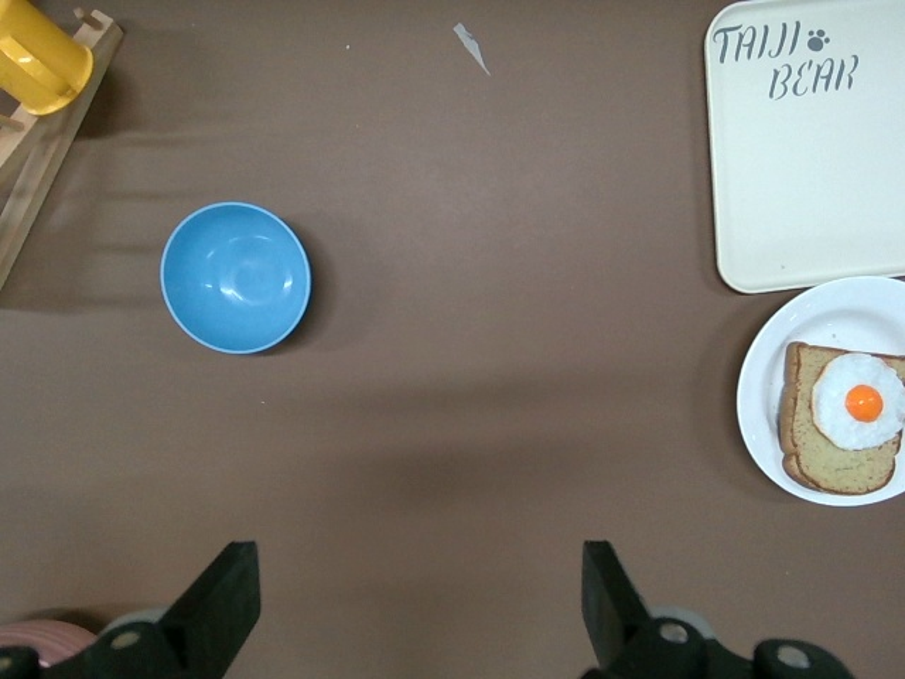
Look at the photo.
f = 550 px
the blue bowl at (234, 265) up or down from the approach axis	up
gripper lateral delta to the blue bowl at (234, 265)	left by 20.3 cm
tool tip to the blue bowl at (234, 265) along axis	36.7 cm
